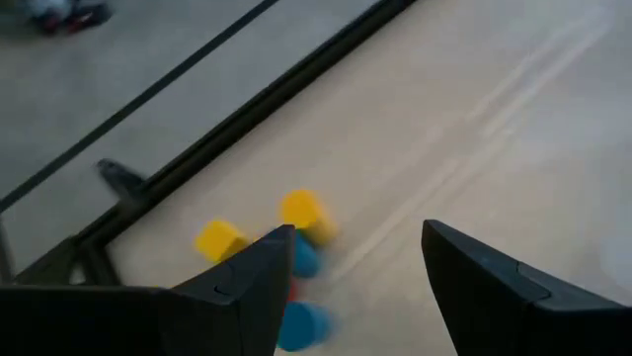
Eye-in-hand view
what's the real distance the surface at column 19, row 16 to the surface at column 253, row 170
In millimeters, please. Leave out the unit.
2722
Depth estimate for the surface at column 19, row 16, please. In millimeters, please. Leave out the unit.
2028
Which sits further from the lens, the surface at column 157, row 136 or the surface at column 128, row 230?
surface at column 157, row 136
